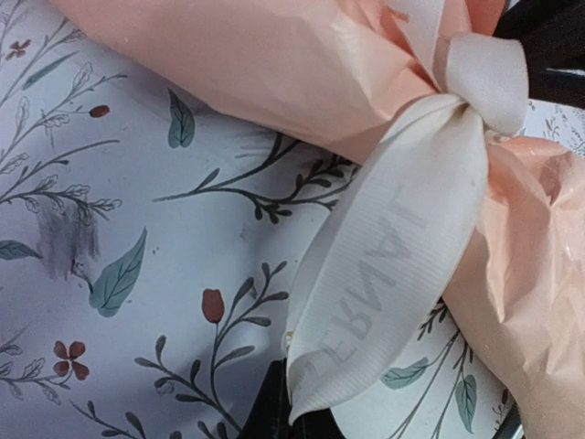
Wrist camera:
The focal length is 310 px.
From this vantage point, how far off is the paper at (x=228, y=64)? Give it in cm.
roughly 7.3 cm
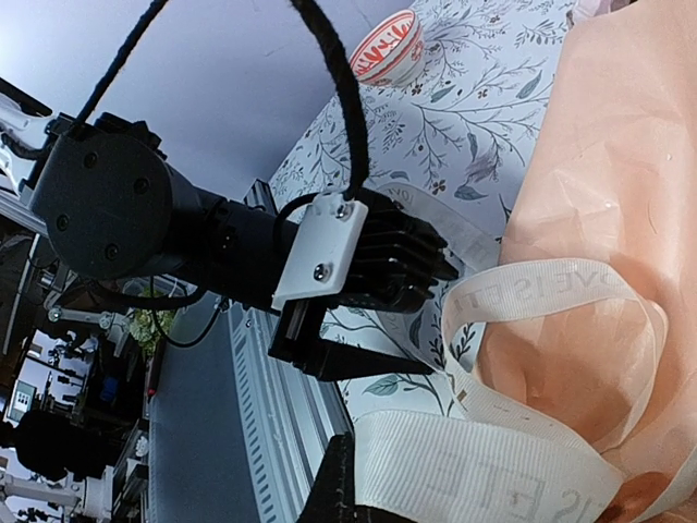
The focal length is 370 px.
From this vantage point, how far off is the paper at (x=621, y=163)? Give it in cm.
roughly 12.0 cm
